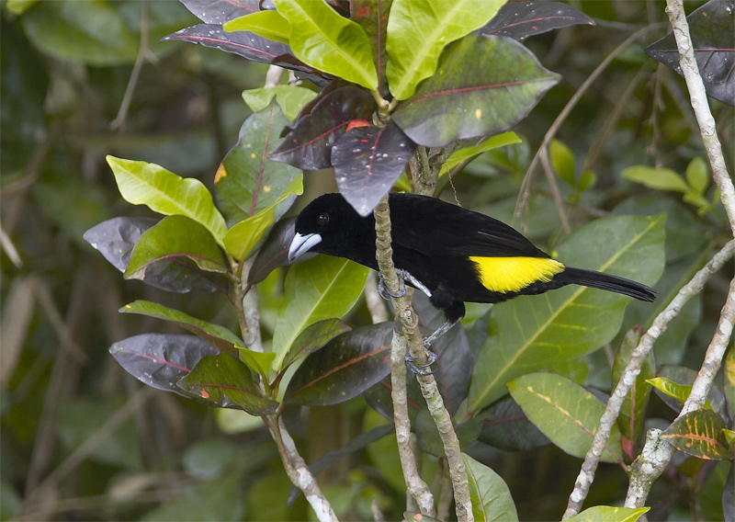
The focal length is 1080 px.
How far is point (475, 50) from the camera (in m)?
0.404
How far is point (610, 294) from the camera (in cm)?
53.7
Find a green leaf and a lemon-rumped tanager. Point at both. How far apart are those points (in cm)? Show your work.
Green leaf: at (569, 307), depth: about 54.4 cm
Lemon-rumped tanager: at (446, 254), depth: about 56.6 cm
Gap across the image: about 6.6 cm
Depth gap = 56.6 - 54.4 = 2.2 cm
Total distance = sqrt(gap across the image^2 + depth gap^2) = sqrt(6.6^2 + 2.2^2) = 7.0 cm
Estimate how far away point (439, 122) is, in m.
0.402
